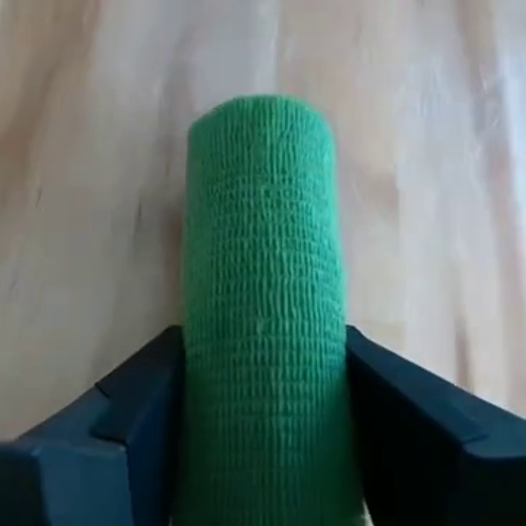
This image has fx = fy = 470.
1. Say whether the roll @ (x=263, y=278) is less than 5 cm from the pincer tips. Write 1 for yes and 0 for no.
1
